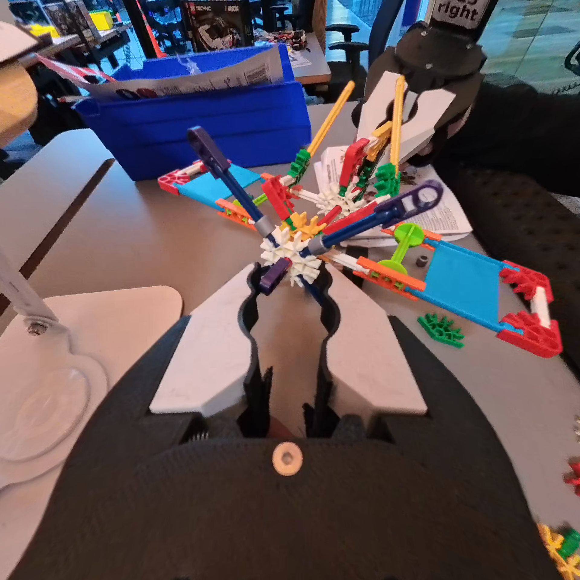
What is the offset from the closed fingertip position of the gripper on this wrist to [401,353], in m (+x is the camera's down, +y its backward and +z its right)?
(0.036, 0.075, 0.035)

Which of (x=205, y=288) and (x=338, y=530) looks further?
(x=205, y=288)

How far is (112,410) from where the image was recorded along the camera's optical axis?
0.062 m

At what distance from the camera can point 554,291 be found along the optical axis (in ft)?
0.653

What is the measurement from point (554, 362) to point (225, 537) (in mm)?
257

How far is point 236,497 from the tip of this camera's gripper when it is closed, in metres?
0.120

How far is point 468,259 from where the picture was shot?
0.148m

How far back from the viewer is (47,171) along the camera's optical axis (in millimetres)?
425

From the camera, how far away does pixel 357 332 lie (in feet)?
0.279

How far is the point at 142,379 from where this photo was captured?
69 mm

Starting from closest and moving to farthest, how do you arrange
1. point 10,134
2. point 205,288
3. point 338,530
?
point 338,530 → point 10,134 → point 205,288

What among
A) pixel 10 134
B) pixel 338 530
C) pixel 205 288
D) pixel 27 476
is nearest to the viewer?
pixel 338 530

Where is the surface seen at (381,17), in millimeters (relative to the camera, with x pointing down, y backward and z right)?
(-1716, -1535, 580)

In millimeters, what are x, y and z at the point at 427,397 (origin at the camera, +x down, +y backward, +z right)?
(29, -65, 37)

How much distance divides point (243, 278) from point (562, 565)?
8.55 inches

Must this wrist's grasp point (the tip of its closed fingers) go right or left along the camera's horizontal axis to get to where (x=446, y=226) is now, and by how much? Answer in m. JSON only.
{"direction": "right", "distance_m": 0.168}

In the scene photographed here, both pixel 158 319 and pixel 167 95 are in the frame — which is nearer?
pixel 158 319

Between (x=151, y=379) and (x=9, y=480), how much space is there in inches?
7.66

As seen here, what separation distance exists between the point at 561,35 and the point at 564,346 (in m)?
5.216

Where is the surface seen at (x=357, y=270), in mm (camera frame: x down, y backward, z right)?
(-11, -136, 38)

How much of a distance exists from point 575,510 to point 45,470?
12.75 inches

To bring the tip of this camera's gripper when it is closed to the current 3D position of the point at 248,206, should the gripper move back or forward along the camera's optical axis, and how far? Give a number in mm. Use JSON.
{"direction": "back", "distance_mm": 25}

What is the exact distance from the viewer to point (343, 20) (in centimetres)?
424.9

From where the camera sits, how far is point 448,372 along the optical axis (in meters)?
0.071

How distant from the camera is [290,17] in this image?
2.233 meters

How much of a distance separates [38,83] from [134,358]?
2667mm

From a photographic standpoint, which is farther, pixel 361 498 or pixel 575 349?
pixel 575 349
